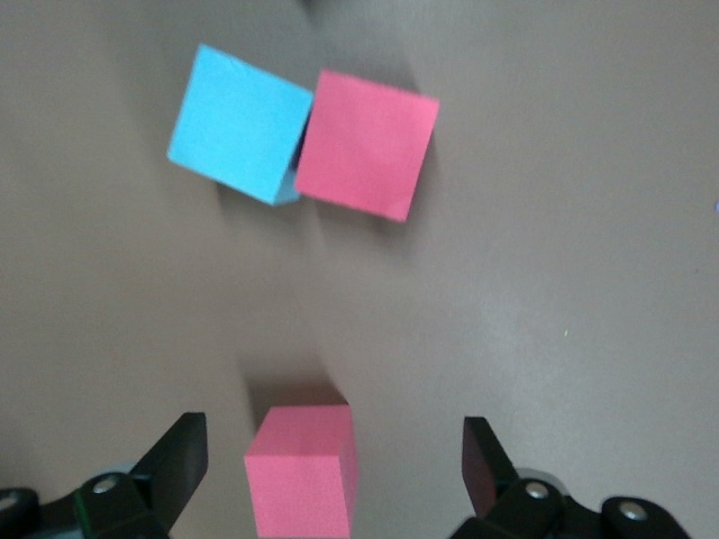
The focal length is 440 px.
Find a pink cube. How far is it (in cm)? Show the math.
Pixel: (367, 128)
Edge pixels: (348, 206), (381, 85)
Apparent size = √((381 - 348)² + (206 - 85)²) = 125 px
Physical size ≈ 5.9 cm
Depth = focal length · physical size / apparent size = 440 · 5.9 / 125 = 20.8 cm
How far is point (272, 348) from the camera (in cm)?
30.9
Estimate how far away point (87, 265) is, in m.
0.307
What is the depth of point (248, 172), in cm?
22.1
